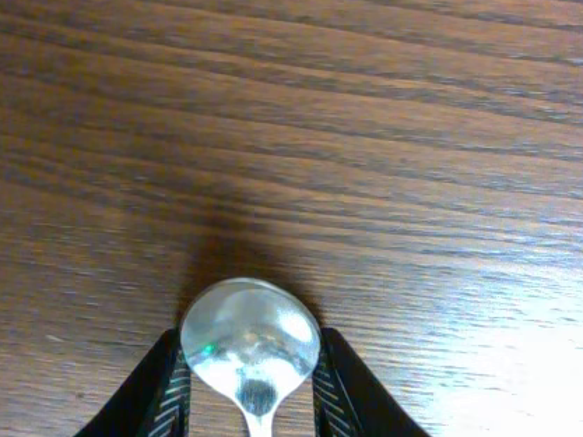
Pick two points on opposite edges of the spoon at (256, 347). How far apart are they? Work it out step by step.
True size ≈ 2.7 cm
Edges: (208, 289), (292, 392)
Apparent size = √((292 - 208)² + (392 - 289)²) = 133 px
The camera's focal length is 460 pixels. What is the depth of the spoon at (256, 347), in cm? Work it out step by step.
Distance = focal length × true size / apparent size = 460 × 2.7 / 133 = 9.3 cm
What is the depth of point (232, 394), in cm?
9.2
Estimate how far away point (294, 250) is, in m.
0.09
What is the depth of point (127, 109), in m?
0.09
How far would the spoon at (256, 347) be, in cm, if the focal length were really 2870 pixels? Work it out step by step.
Distance = focal length × true size / apparent size = 2870 × 2.7 / 133 = 58.3 cm
